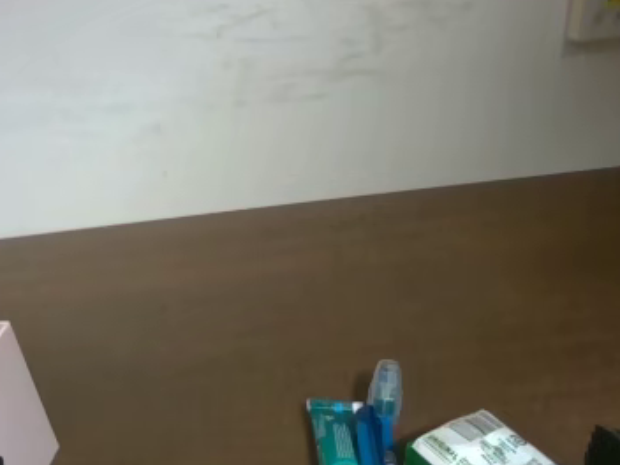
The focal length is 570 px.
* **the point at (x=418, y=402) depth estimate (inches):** 13.6
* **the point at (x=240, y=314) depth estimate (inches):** 17.5
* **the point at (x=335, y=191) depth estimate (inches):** 24.9
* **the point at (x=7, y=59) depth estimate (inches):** 20.9
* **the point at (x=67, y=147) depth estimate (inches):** 22.6
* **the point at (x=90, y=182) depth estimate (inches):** 23.3
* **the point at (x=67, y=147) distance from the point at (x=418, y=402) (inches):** 17.0
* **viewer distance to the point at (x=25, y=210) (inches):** 23.5
